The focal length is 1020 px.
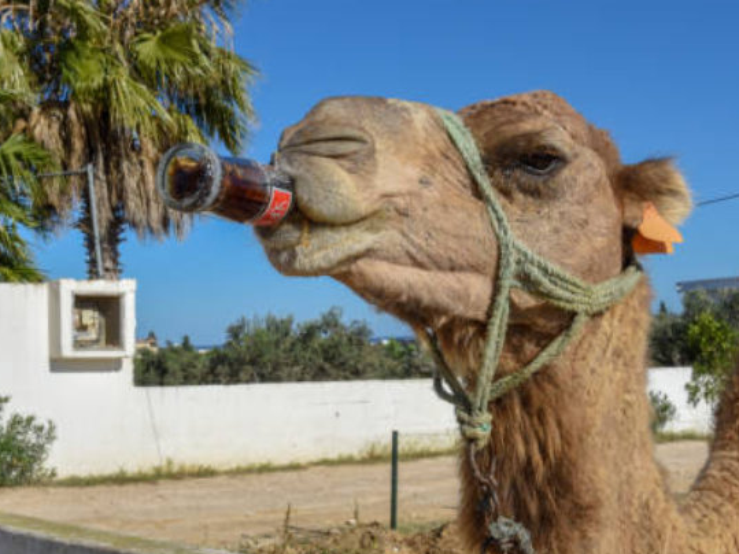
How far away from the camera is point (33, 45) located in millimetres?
16511

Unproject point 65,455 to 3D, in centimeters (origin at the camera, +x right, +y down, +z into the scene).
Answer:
(-448, 263, 1504)

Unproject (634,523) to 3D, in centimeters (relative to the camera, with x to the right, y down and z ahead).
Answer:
(66, 61, 255)

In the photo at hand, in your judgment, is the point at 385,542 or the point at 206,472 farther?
the point at 206,472

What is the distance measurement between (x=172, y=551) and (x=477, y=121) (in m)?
2.94

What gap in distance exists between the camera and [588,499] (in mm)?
2498

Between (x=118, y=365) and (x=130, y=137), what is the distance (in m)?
3.76

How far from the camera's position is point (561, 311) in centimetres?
258

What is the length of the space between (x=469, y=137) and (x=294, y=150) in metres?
0.51

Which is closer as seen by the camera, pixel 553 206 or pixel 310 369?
pixel 553 206

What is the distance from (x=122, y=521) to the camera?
1179 centimetres

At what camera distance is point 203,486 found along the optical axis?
48.7 feet

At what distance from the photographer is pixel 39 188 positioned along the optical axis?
1531 cm

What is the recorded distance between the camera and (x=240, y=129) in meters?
17.7

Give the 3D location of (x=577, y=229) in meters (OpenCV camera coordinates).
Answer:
(0.54, -0.12, 2.62)

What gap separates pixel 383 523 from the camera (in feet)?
37.7

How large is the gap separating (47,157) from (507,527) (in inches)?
553

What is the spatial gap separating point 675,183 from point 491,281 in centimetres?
69

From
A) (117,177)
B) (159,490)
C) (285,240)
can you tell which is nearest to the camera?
(285,240)

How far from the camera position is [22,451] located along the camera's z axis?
14.3 metres

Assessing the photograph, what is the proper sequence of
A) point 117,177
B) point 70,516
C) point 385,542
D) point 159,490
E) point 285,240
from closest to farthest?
point 285,240
point 385,542
point 70,516
point 159,490
point 117,177

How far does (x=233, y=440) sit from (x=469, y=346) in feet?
47.8

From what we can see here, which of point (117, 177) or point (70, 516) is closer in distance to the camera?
point (70, 516)
